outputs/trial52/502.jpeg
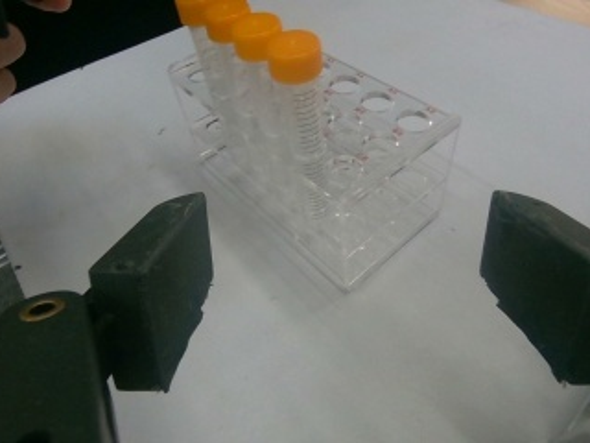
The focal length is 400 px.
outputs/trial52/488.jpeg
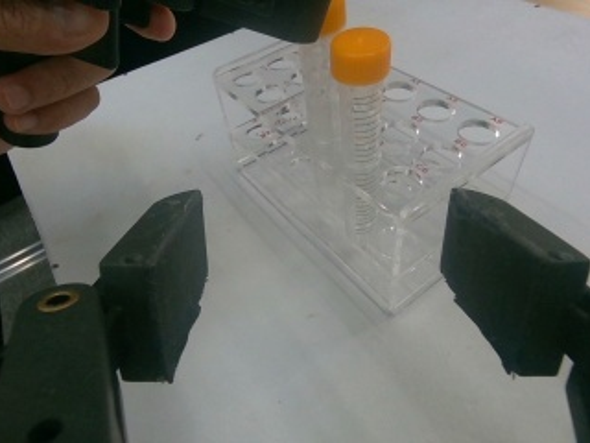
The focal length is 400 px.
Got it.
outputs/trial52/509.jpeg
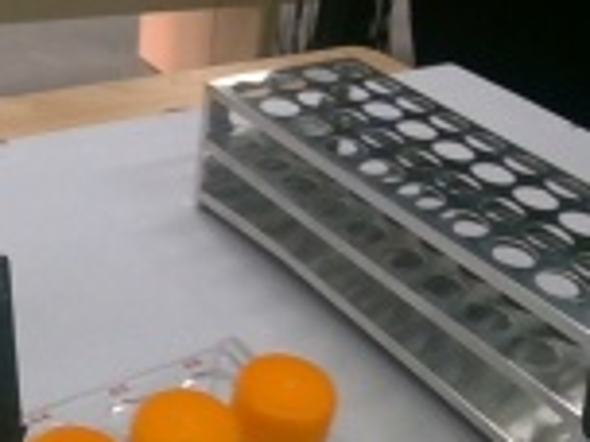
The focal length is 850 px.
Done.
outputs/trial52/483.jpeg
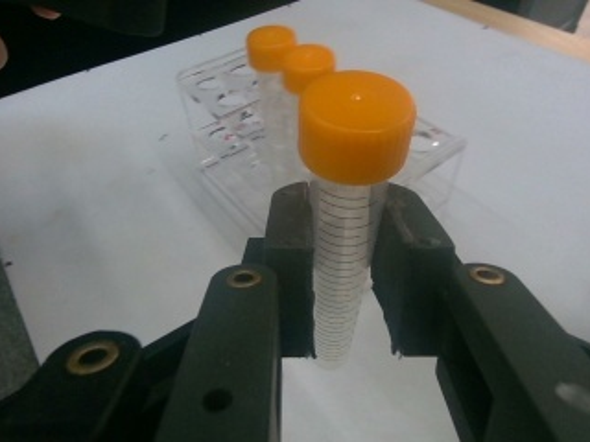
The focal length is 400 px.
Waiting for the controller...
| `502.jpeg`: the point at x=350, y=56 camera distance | 37.1 centimeters |
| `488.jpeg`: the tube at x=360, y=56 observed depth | 13.1 centimeters |
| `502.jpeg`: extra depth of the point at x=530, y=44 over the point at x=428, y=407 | 17.5 centimeters |
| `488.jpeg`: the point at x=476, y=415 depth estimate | 16.6 centimeters |
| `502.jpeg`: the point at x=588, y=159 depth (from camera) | 25.7 centimeters |
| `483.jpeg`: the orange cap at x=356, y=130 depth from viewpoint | 5.8 centimeters |
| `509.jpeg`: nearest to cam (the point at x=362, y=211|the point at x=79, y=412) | The point at x=79, y=412 |
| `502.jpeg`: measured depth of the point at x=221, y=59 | 18.5 centimeters |
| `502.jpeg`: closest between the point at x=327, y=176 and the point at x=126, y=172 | The point at x=327, y=176 |
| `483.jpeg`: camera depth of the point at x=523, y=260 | 22.9 centimeters |
